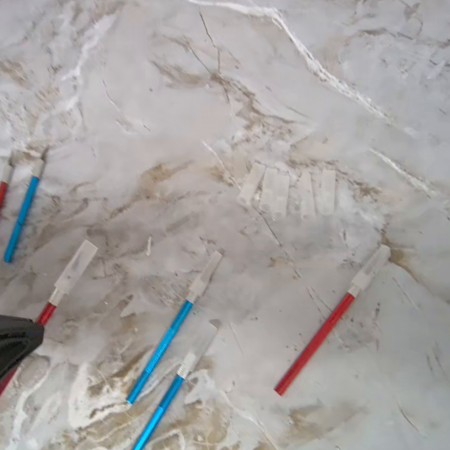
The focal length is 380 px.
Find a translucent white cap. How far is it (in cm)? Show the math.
Location: (201, 282)
Opposite edges: (189, 300), (221, 252)
Size in the image = sqrt((221 - 189)^2 + (300 - 252)^2) = 58 px
True size ≈ 4.9 cm
Depth = focal length * true size / size in the image = 380 * 4.9 / 58 = 32.1 cm
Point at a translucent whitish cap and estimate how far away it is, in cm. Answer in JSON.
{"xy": [87, 251], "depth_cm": 38.3}
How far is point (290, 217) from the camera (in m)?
0.35
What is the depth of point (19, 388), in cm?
35.2
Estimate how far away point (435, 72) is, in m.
0.36
